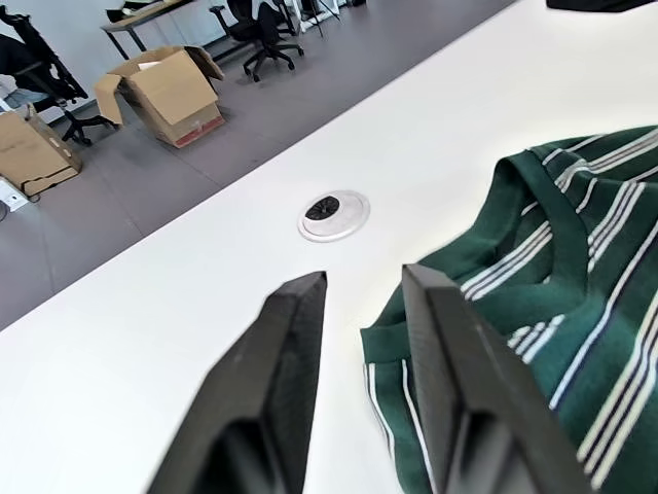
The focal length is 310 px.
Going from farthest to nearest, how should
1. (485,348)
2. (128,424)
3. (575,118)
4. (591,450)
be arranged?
(575,118)
(128,424)
(591,450)
(485,348)

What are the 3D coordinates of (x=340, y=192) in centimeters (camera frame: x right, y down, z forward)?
(0.0, -7.5, 32.7)

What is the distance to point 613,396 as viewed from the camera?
152 millimetres

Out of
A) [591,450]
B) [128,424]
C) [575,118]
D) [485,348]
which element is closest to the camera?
[485,348]

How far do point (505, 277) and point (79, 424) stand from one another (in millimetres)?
313

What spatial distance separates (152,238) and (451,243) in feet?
1.071

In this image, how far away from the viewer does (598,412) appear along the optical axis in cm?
15.0

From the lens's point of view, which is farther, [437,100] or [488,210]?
[437,100]

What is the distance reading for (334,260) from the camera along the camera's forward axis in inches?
10.36

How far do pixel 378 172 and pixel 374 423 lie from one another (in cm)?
24.6

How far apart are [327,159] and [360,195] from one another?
88 mm

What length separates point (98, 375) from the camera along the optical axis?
0.801 ft

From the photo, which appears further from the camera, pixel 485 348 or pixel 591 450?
pixel 591 450

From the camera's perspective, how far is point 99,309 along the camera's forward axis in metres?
0.296

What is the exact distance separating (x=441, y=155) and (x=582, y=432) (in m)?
0.261

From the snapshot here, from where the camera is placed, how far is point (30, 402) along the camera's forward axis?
24.1cm

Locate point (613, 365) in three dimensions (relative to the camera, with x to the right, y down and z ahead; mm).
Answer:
(140, 52, 160)

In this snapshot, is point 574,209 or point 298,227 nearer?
point 574,209

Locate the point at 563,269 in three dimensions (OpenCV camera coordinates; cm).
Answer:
(14.0, 0.3, 19.7)

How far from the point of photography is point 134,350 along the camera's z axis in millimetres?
251

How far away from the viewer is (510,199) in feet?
0.791

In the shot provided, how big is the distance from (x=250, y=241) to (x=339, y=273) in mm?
109

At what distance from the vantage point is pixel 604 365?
161 mm
